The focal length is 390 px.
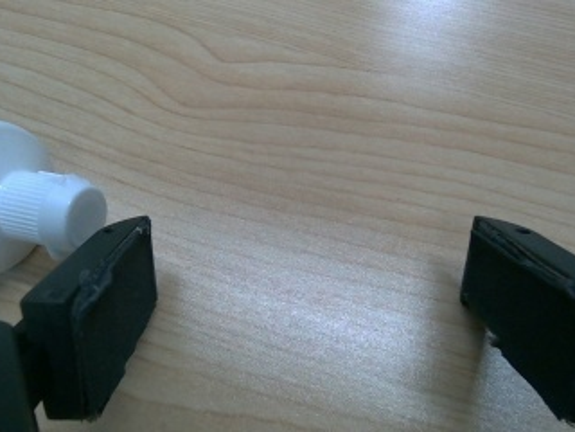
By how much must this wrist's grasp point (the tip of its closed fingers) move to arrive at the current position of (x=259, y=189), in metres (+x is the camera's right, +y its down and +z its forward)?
(-0.014, -0.014, 0.007)

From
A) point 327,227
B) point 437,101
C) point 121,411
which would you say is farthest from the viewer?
point 437,101

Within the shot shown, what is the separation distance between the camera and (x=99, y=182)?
0.392 ft

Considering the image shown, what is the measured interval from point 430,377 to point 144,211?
0.09 metres

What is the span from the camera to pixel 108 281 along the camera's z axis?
0.07 metres

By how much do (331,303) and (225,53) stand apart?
10.2 centimetres

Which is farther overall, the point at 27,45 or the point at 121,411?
the point at 27,45

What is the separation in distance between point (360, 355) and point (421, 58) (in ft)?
0.36

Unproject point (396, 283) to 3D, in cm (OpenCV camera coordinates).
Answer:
(2.9, 1.8, 10.6)

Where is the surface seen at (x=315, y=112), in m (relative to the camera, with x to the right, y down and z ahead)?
(0.009, -0.035, 0.134)

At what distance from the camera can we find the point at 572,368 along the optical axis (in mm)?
63

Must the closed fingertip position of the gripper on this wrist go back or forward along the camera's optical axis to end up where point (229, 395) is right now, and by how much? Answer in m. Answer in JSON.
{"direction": "back", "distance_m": 0.020}

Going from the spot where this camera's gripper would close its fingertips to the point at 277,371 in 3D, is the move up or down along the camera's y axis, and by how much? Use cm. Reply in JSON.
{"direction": "down", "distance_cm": 3.2}

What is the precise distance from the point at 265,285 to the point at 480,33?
132 millimetres

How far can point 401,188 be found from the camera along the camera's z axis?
0.396 feet

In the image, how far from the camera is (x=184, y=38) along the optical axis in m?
0.15

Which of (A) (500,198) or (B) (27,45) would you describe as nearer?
(A) (500,198)

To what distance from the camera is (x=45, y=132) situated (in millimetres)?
128

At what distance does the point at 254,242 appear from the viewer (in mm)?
111

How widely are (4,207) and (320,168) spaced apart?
84 mm

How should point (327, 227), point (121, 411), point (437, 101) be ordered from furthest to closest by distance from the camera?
point (437, 101), point (327, 227), point (121, 411)

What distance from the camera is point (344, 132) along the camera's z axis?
13.0cm

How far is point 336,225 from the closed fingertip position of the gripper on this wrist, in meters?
0.01

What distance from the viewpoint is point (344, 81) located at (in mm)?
141

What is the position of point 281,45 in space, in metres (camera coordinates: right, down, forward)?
(-0.002, -0.065, 0.150)
